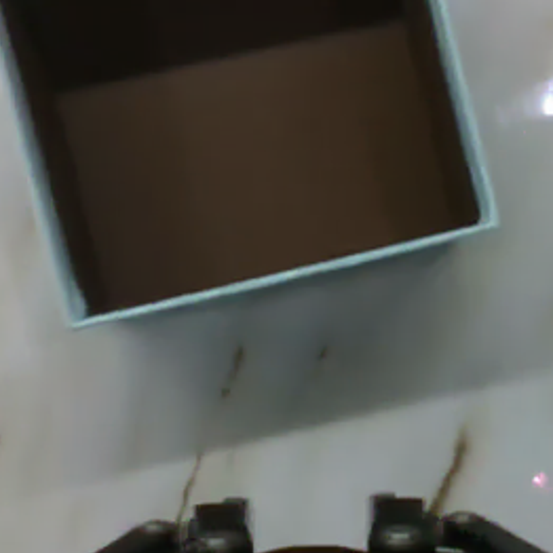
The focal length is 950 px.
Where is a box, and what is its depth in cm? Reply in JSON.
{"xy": [224, 39], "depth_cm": 37.3}
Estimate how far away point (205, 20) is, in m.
0.372
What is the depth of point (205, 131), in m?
0.373
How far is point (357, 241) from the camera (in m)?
0.377
